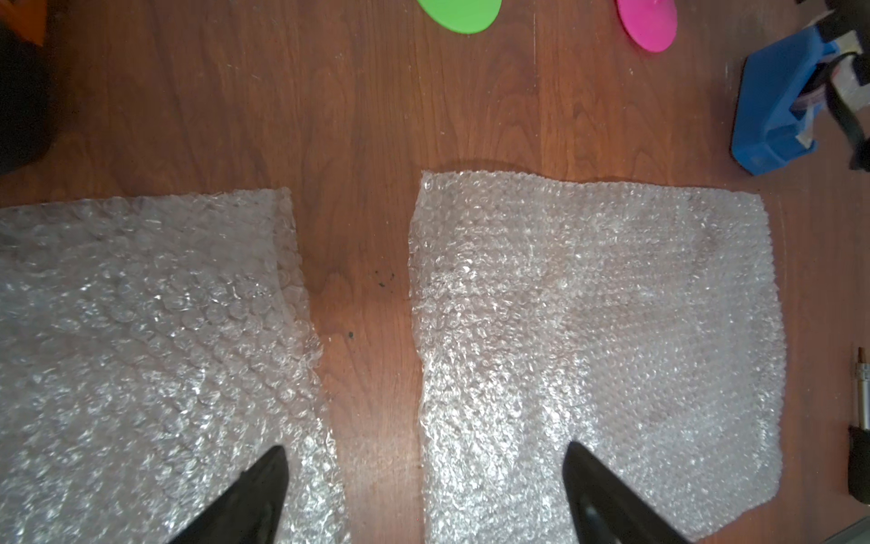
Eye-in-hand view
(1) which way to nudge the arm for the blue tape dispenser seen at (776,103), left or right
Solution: right
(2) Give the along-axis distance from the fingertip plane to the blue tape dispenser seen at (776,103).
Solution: approx. 25.5 cm
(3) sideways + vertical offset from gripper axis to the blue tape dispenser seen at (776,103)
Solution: right: 31.9 cm; up: 9.6 cm
